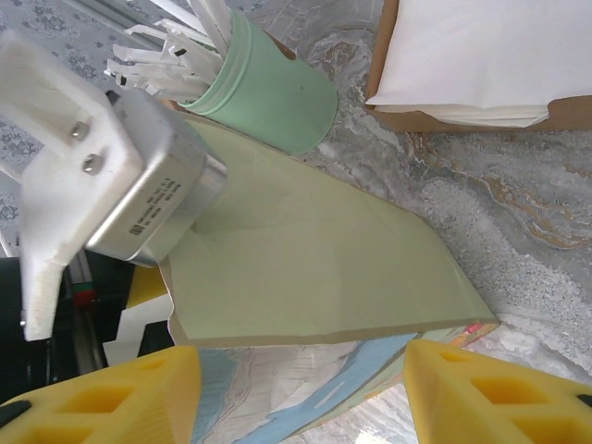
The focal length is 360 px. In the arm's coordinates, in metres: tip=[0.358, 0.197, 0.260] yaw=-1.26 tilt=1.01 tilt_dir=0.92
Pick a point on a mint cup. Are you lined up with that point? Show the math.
Mint cup: at (268, 96)
Going straight down, the gripper lands at: (522, 344)
Gap right in the picture ≈ -0.159 m
Gap up in the picture ≈ 0.242 m
Picture right, in the arm's axes = (cos(yaw), sin(yaw)) = (cos(-1.26), sin(-1.26)) = (0.306, -0.952)
Picture up, in the arm's axes = (-sin(yaw), cos(yaw)) = (0.952, 0.306)
Move = gap right × picture right + gap up × picture up = -0.159 × (0.306, -0.952) + 0.242 × (0.952, 0.306) = (0.182, 0.225) m
Goal = tip + move = (0.358, 0.197) + (0.182, 0.225) = (0.540, 0.422) m
Length of the move = √(0.182² + 0.225²) = 0.289 m
Lined up (within 0.02 m)? 0.289 ≥ 0.02, so no
